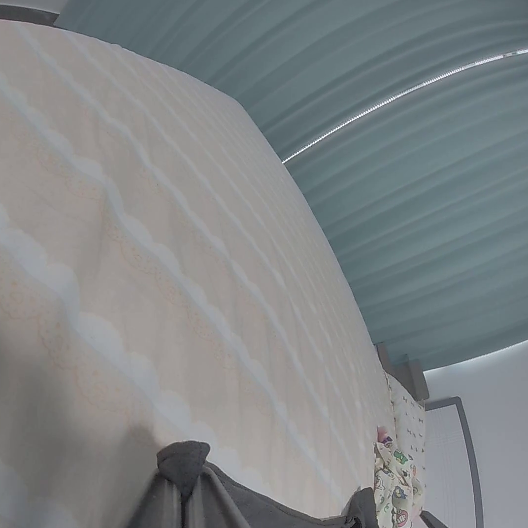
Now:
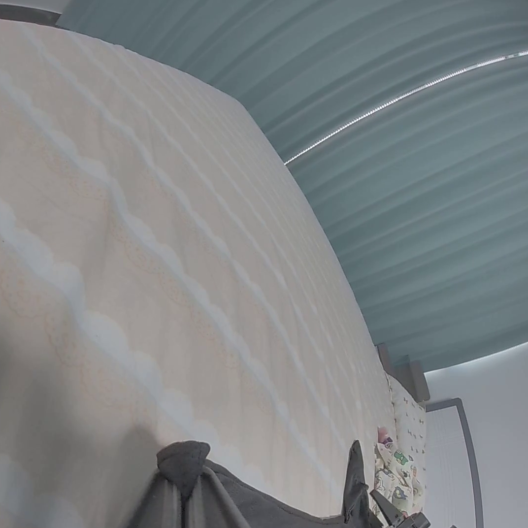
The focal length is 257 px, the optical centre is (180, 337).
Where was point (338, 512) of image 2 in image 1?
[337, 513]
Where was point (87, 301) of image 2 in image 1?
[82, 302]
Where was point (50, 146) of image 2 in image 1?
[45, 145]
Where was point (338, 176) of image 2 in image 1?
[336, 175]
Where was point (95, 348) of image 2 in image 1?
[90, 350]
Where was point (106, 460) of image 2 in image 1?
[101, 463]
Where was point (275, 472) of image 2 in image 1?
[273, 474]
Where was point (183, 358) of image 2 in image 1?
[180, 360]
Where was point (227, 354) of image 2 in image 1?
[225, 355]
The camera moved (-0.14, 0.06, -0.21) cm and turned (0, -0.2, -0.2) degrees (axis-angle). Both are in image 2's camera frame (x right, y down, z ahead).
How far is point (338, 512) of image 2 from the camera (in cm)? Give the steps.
In image 1: (337, 513)
Lens distortion: too large to triangulate
Depth ~ 27.2 cm
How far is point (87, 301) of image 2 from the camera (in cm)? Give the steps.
In image 1: (82, 302)
Lens distortion: small
Corrected for the turn = (82, 302) rotated by (0, 0.2, 0.2) degrees = (83, 302)
Shift in x = 83 - 87 = -4 px, too small to triangulate
Depth ~ 12.1 cm
